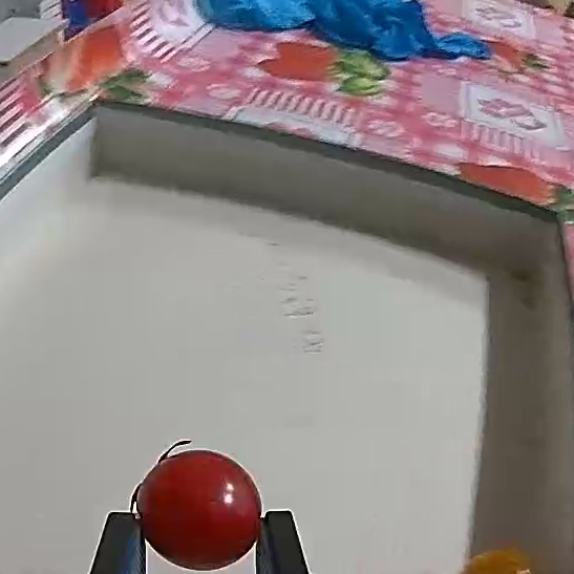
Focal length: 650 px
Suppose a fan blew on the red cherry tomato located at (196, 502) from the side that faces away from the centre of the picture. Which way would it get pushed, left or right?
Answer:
Right
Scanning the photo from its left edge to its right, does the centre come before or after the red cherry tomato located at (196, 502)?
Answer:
After
